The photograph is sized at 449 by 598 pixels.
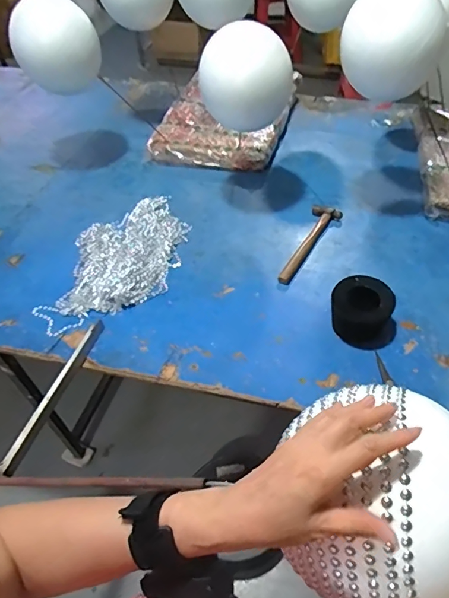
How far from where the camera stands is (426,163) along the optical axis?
1.210 metres

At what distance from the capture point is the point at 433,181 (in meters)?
1.158

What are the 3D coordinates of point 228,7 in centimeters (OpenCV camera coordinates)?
(1.6, -74.2, 123.0)

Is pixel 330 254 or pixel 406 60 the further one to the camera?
pixel 330 254

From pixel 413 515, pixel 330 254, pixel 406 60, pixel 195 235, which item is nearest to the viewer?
pixel 413 515

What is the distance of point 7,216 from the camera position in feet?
4.183

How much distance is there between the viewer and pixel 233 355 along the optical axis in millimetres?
835

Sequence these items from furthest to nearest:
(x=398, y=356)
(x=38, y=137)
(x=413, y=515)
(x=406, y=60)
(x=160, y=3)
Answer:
(x=38, y=137), (x=160, y=3), (x=406, y=60), (x=398, y=356), (x=413, y=515)

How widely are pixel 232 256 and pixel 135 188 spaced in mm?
405

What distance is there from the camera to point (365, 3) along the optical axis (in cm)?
85.2

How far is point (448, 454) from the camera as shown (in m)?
0.301

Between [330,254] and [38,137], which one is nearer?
[330,254]

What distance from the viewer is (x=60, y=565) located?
311 mm

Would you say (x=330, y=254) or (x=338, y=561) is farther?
(x=330, y=254)

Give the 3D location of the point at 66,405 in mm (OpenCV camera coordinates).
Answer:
(-529, 363, 1479)

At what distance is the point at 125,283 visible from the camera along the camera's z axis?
0.972 meters

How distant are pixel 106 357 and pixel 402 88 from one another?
32.34 inches

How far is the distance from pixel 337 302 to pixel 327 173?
59.7cm

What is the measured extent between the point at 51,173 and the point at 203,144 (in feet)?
1.486

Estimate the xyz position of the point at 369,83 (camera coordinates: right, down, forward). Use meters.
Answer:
(0.296, -0.431, 0.926)

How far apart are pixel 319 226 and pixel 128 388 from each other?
0.900 meters

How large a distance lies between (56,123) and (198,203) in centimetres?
71.0

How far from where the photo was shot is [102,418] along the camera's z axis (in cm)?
155.0
